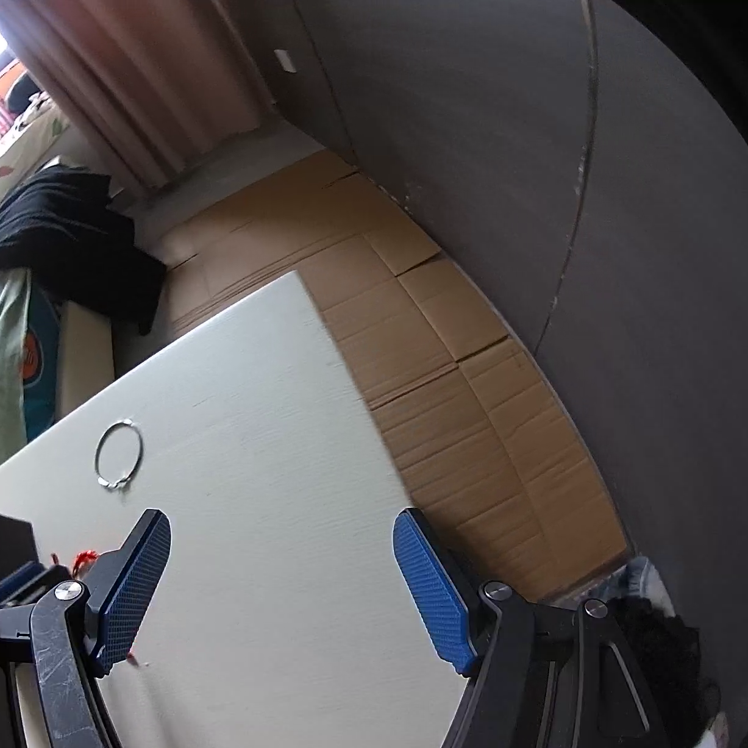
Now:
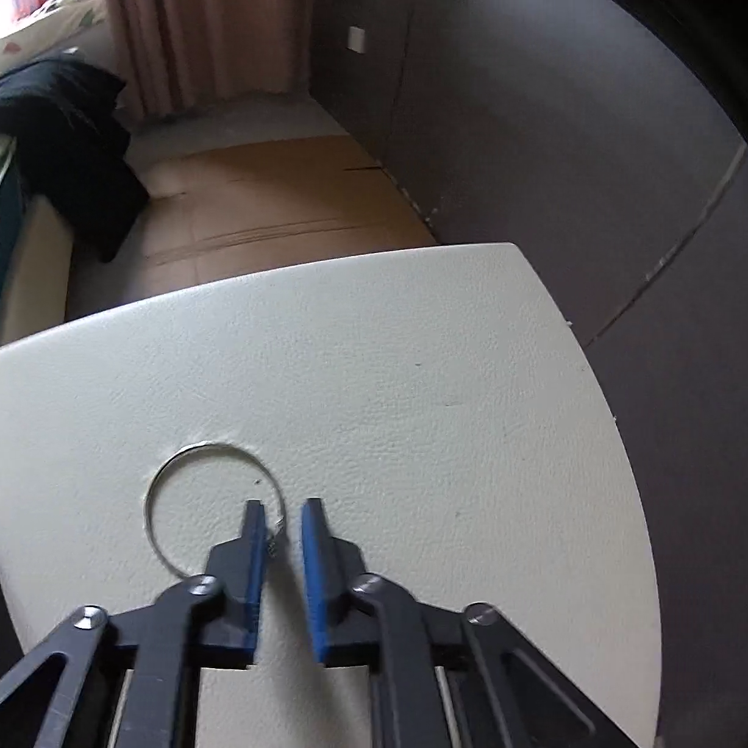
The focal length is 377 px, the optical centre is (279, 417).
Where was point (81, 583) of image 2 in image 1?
[67, 550]
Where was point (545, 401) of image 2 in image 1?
[288, 404]
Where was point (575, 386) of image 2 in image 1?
[324, 381]
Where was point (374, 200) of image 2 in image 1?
[357, 207]
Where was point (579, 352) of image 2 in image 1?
[337, 347]
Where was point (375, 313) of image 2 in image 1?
[181, 379]
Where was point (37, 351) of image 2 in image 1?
[47, 440]
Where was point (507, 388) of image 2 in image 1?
[256, 403]
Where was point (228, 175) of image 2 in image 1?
[228, 226]
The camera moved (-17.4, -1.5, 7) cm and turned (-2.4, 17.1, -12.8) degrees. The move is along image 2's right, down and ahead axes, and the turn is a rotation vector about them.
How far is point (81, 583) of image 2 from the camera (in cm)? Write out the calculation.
In image 1: (67, 550)
Lens distortion: too large to triangulate
Depth ~ 11.8 cm
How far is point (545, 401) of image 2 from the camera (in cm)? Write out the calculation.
In image 1: (288, 404)
Lens distortion: too large to triangulate
Depth ~ 13.7 cm
